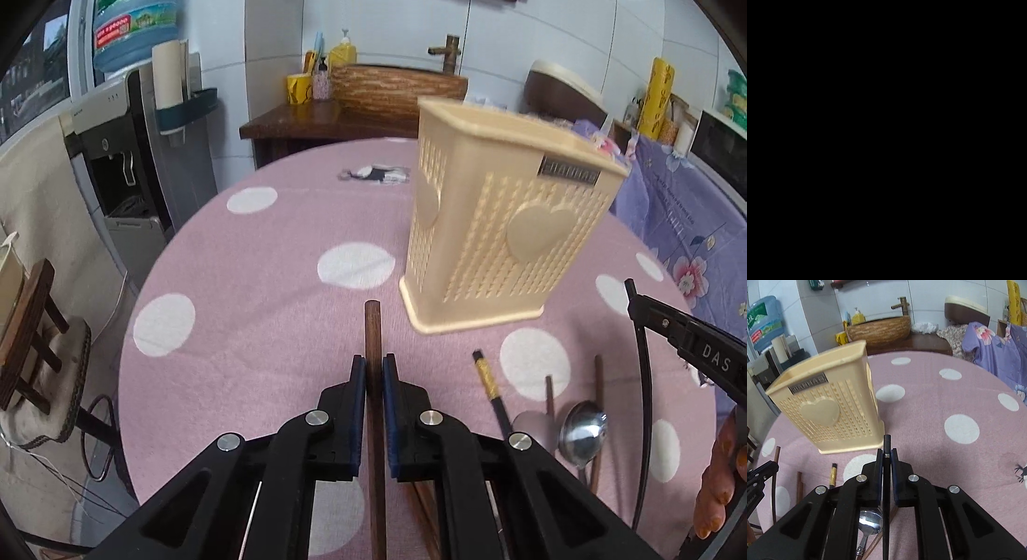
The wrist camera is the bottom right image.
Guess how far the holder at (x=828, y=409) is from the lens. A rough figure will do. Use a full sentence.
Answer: The range from the camera to the holder at (x=828, y=409) is 0.15 m.
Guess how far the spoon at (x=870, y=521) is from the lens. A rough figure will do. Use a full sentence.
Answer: The range from the camera to the spoon at (x=870, y=521) is 0.12 m.
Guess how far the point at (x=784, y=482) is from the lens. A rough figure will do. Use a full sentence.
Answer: The range from the camera to the point at (x=784, y=482) is 0.19 m.
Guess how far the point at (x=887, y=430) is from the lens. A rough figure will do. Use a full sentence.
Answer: The range from the camera to the point at (x=887, y=430) is 0.24 m.
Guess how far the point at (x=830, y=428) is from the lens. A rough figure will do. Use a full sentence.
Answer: The range from the camera to the point at (x=830, y=428) is 0.18 m.
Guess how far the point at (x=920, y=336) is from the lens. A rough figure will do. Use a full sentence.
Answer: The range from the camera to the point at (x=920, y=336) is 0.68 m.
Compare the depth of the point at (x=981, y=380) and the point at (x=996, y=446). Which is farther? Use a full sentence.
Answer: Of the pair the point at (x=981, y=380) and the point at (x=996, y=446), the one farther out is the point at (x=981, y=380).
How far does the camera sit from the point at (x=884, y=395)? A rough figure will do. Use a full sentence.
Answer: Along the camera's viewing axis, the point at (x=884, y=395) is 0.31 m out.
